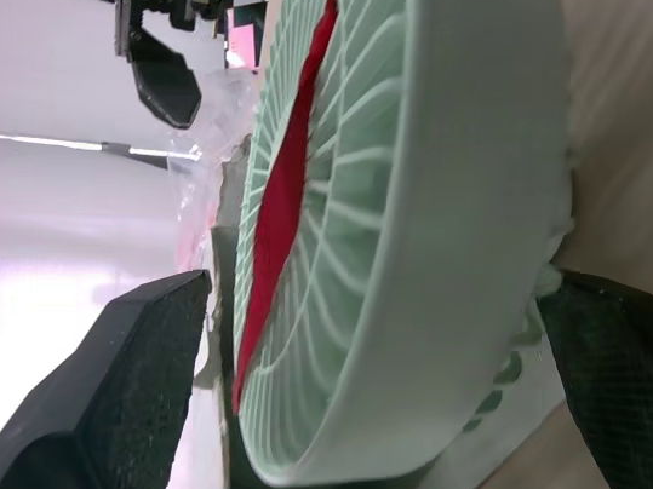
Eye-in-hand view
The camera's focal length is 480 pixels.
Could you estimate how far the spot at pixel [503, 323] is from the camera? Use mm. 63 mm.
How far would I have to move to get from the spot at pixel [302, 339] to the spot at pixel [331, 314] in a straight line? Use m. 0.012 m.
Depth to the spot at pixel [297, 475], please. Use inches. 2.7 in.
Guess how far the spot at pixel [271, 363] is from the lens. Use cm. 9.4 cm.
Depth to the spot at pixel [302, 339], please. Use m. 0.076 m.
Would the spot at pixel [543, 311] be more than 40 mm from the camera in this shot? Yes.
